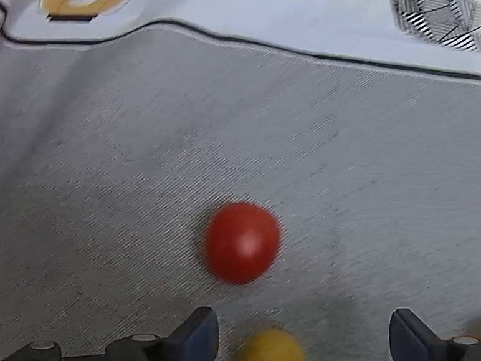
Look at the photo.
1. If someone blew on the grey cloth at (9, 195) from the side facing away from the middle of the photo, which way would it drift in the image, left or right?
right
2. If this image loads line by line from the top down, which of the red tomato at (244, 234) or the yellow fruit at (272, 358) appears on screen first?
the red tomato
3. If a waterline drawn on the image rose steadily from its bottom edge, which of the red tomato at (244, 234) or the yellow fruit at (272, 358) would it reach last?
the red tomato
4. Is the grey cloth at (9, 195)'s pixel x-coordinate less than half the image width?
yes
